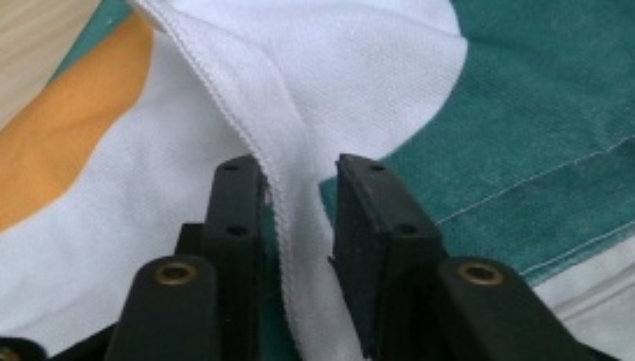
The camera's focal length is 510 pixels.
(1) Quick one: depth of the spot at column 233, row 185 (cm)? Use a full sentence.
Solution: The distance between the lens and the spot at column 233, row 185 is 10.0 centimeters.
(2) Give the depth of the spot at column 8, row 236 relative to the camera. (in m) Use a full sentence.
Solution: Measured from the camera, the spot at column 8, row 236 is 0.169 meters away.
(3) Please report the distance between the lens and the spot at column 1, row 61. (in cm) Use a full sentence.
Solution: Along the camera's viewing axis, the spot at column 1, row 61 is 23.0 centimeters out.
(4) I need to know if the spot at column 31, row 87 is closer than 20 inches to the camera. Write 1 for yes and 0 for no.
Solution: 1
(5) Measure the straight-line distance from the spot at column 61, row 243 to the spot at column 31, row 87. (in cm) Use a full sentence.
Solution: The distance from the spot at column 61, row 243 to the spot at column 31, row 87 is 9.9 centimeters.
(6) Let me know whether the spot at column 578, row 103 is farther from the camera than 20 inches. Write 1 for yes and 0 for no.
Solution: 0
